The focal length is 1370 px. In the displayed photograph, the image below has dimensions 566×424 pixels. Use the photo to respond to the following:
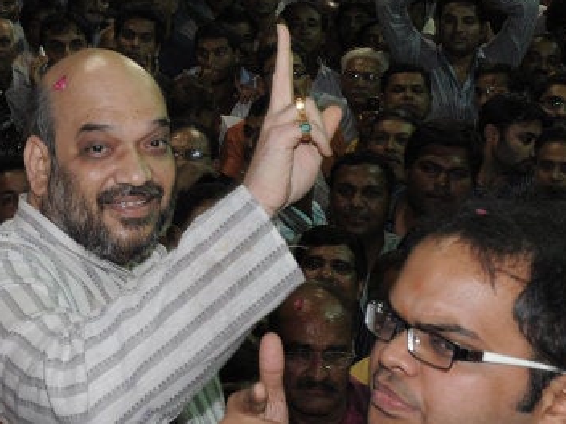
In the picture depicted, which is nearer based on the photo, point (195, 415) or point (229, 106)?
point (195, 415)

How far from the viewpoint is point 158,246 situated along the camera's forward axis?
2571 millimetres

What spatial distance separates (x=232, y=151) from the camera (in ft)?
21.4

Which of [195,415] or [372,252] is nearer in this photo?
[195,415]

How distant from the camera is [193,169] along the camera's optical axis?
18.6ft

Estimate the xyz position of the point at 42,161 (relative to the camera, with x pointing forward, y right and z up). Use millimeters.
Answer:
(2408, -418, 88)

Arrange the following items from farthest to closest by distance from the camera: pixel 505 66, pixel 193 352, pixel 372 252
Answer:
pixel 505 66 → pixel 372 252 → pixel 193 352

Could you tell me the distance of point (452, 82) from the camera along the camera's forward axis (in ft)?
24.0

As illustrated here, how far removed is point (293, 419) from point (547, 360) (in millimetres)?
1865

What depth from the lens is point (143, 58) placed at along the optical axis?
24.9ft

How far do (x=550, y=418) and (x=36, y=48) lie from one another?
7056 millimetres

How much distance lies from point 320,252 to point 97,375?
309cm

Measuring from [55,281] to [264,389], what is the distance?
486 millimetres

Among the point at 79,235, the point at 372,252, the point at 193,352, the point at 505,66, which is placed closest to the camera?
the point at 193,352

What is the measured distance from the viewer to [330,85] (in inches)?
311

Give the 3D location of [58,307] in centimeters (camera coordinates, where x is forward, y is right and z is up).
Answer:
(208, -34, -14)

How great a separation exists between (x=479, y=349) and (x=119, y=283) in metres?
0.75

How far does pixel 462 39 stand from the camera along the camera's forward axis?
7252mm

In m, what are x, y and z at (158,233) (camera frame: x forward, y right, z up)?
(2.41, -0.22, -0.04)

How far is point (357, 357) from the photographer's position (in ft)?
14.2

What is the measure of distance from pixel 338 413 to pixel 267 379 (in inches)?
70.8

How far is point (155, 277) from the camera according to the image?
1.90 m

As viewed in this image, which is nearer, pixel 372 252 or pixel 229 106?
pixel 372 252
